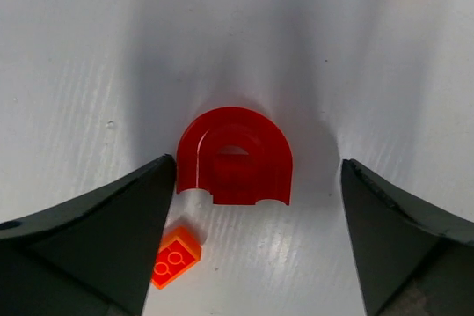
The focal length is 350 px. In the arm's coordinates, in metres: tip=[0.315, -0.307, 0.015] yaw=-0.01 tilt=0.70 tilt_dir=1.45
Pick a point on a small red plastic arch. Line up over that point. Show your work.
Small red plastic arch: pixel (233, 154)
Going straight down, the gripper lands at: (256, 164)
Offset right in the image ~ -0.010 m
Offset up in the image ~ 0.005 m
Image right, in the arm's axes = (cos(yaw), sin(yaw)) = (cos(-0.01), sin(-0.01)) = (1.000, -0.010)
Image up, in the arm's axes = (-sin(yaw), cos(yaw)) = (0.010, 1.000)
Move = offset right * image right + offset up * image up = -0.010 * (1.000, -0.010) + 0.005 * (0.010, 1.000) = (-0.010, 0.005) m
Target = tip + move = (0.315, -0.307) + (-0.010, 0.005) = (0.305, -0.302) m
Distance to move = sqrt((-0.010)**2 + 0.005**2) = 0.011 m
Lined up already (within 0.02 m)? 0.011 < 0.02, so yes
